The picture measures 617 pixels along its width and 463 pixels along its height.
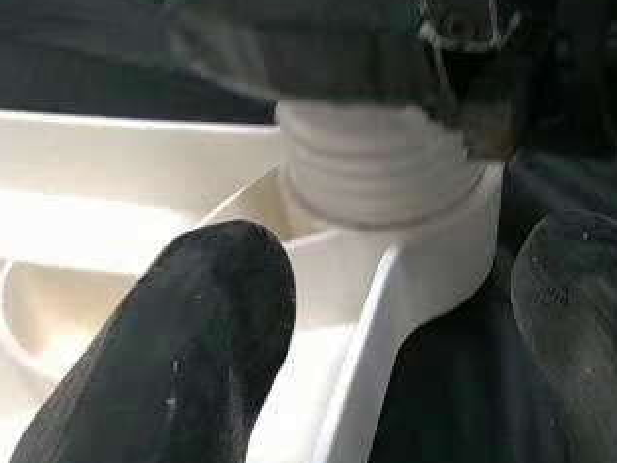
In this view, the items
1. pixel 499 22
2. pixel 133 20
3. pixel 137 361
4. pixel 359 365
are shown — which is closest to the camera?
pixel 137 361

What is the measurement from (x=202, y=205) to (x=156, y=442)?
0.517ft

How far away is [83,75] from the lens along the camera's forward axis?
0.29m

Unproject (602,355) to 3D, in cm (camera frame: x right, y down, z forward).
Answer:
(2.8, 1.2, 7.5)

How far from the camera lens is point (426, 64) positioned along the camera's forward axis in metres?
0.13

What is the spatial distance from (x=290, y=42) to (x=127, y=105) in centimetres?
15.1

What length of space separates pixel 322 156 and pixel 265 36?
3.8cm

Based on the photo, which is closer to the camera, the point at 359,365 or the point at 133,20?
the point at 359,365

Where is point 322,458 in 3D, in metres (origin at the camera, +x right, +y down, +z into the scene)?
(0.003, 0.041, 0.148)

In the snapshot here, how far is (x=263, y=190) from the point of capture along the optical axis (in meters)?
0.20

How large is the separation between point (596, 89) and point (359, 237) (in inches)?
2.82

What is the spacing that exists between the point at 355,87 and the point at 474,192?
0.194ft

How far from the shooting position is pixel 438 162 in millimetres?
174

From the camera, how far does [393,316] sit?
182 mm

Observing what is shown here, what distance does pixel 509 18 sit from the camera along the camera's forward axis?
115 mm

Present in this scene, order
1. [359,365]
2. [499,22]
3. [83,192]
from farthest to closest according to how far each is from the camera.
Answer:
[83,192] > [359,365] > [499,22]

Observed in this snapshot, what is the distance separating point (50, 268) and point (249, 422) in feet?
0.43

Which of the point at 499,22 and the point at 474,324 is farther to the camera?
the point at 474,324

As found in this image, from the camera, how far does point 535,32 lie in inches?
4.86

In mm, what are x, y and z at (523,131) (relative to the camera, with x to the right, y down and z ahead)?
(37, -17, 135)

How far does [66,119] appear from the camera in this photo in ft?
0.71

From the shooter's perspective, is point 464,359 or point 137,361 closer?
point 137,361

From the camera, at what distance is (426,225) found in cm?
18.4
